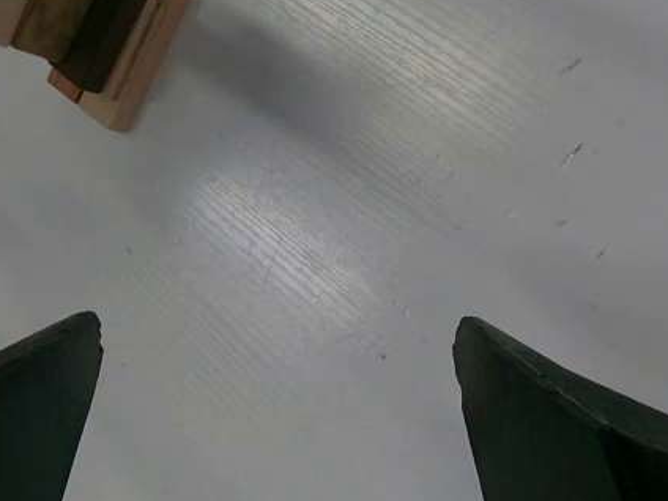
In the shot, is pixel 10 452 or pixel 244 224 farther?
pixel 244 224

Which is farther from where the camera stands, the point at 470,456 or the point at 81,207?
the point at 81,207

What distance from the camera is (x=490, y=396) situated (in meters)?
0.12

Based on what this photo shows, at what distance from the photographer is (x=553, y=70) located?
0.26 m

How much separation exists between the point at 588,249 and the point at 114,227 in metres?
0.26

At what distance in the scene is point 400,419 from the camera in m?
0.29

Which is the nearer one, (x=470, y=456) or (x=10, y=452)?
(x=10, y=452)

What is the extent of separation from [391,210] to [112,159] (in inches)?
6.91

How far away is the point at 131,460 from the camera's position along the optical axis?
35.8 cm

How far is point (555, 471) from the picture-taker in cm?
9.2

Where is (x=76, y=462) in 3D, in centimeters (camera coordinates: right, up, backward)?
(-16.1, -13.2, -37.6)

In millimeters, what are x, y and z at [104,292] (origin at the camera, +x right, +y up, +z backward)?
(-138, -25, -364)

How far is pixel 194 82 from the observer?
336 mm

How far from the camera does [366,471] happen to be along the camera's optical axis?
0.984ft

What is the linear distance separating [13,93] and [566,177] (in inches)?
13.45

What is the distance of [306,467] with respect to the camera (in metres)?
0.31

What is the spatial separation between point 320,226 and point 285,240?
2.1 centimetres

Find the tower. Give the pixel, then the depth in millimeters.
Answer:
(65, 5), 295 millimeters
